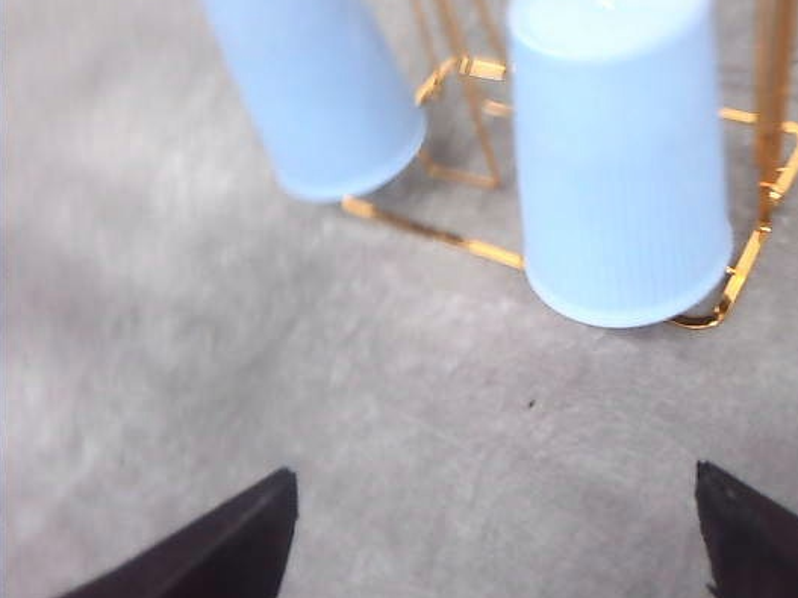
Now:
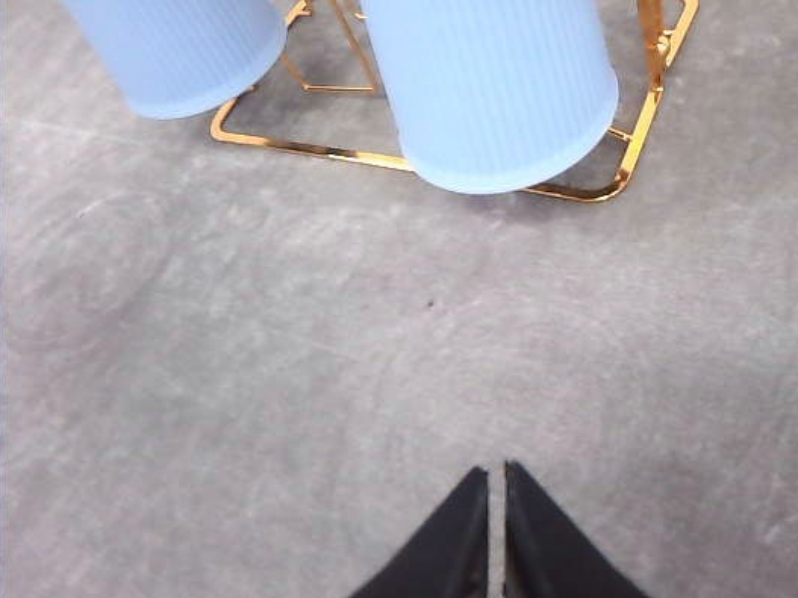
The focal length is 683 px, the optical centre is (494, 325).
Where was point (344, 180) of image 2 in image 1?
[460, 268]
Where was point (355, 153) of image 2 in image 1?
[472, 243]
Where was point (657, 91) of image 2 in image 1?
[763, 230]
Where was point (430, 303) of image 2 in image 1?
[531, 403]
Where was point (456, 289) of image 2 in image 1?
[557, 395]
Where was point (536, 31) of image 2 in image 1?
[671, 206]
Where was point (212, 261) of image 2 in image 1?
[335, 328]
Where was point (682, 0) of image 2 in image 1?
[796, 136]
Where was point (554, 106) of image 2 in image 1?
[676, 264]
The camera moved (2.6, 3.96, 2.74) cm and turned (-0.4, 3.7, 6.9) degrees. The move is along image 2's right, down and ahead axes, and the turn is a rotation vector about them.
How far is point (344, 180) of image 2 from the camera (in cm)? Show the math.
In image 1: (460, 268)
Lens distortion: small
Corrected for the turn = (460, 268) rotated by (0.4, -3.7, -6.9) degrees = (409, 270)
Parallax in y = 270 - 180 = 90 px
Pixels from centre = 270 - 325 = -55 px
Depth = (focal length · move down - pixels from centre · move ahead) / parallax = (683 · 3.96 - (-55) · 2.74) / 90 = (2704.68 - (-150.7)) / 90 = 2855.38 / 90 = 31.7 cm
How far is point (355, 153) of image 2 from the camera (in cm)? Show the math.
In image 1: (472, 243)
Lens distortion: small
Corrected for the turn = (472, 243) rotated by (0.4, -3.7, -6.9) degrees = (418, 244)
Parallax in y = 244 - 153 = 91 px
Pixels from centre = 244 - 325 = -81 px
Depth = (focal length · move down - pixels from centre · move ahead) / parallax = (683 · 3.96 - (-81) · 2.74) / 91 = (2704.68 - (-221.94)) / 91 = 2926.62 / 91 = 32.2 cm
